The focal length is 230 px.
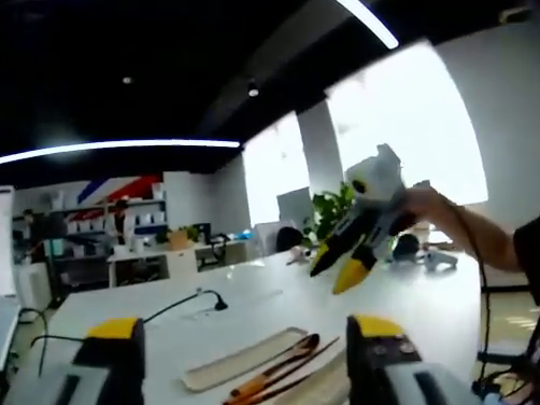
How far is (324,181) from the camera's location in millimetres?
3069

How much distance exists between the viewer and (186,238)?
2.91m

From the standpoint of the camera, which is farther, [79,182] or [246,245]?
[79,182]

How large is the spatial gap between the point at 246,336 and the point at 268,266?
0.71 m

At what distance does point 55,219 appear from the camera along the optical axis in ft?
8.20

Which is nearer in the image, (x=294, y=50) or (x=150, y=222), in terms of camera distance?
(x=294, y=50)

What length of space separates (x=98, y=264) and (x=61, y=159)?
2517 millimetres

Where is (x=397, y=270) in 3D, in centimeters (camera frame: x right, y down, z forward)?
(44.6, 22.3, 66.1)

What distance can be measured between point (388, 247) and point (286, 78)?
3.08 meters

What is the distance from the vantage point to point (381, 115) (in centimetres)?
232.3

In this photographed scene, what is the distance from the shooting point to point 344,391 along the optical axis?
193 mm

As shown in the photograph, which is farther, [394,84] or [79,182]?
[79,182]

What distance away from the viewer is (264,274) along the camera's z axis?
94.3cm

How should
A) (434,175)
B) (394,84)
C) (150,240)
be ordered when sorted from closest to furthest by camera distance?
(434,175) < (394,84) < (150,240)

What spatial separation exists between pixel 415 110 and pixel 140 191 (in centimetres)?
532.4

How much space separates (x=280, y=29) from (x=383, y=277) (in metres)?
2.39

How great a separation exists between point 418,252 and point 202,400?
953mm

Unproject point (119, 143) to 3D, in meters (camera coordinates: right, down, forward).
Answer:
(-2.368, -1.001, 2.944)

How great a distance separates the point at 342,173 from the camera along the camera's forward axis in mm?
2823

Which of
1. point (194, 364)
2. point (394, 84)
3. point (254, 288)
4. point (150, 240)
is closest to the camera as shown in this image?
point (194, 364)

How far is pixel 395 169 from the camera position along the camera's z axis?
0.858 ft

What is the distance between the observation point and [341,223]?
324 mm

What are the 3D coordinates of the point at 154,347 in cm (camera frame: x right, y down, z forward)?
(-22.4, 28.5, 33.4)
